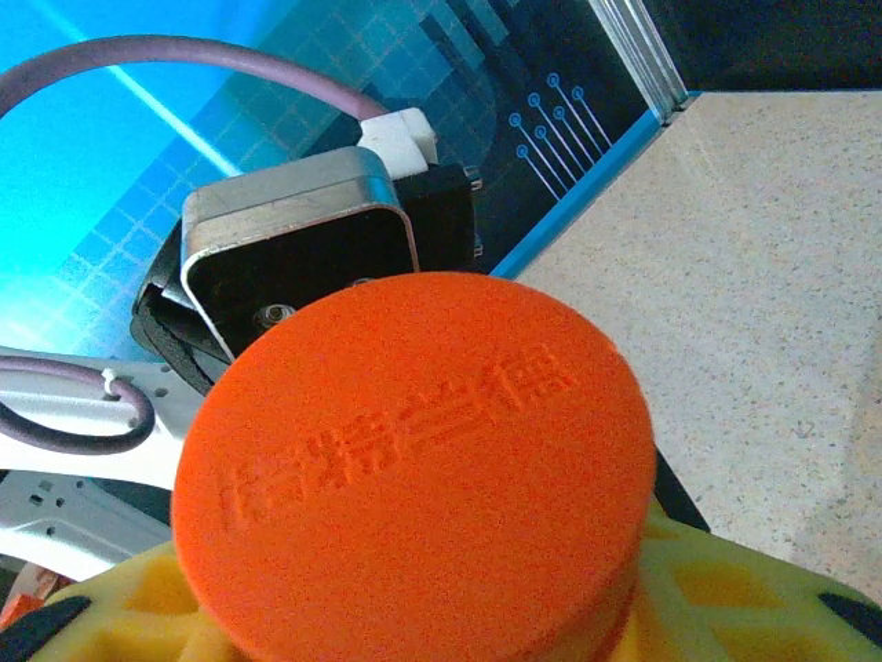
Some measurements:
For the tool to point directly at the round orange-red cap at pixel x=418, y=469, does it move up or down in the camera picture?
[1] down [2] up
[2] up
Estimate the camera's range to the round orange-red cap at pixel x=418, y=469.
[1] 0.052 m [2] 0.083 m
[1] 0.052 m
